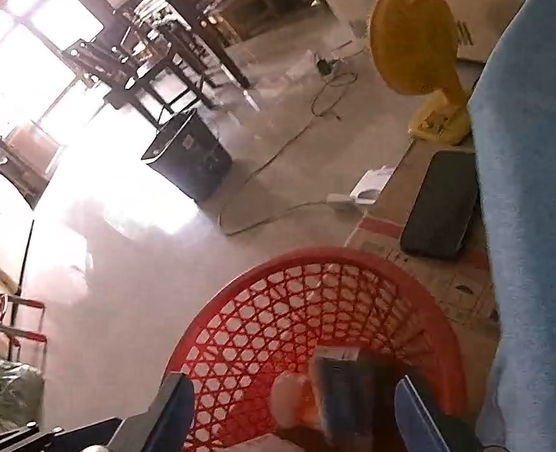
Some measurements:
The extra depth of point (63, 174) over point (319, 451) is 3.60 m.
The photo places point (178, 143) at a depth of 1.40 m.
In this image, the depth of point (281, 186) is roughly 1.33 m.
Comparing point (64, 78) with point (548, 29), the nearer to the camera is point (548, 29).
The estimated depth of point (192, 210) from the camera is 1.59 m.
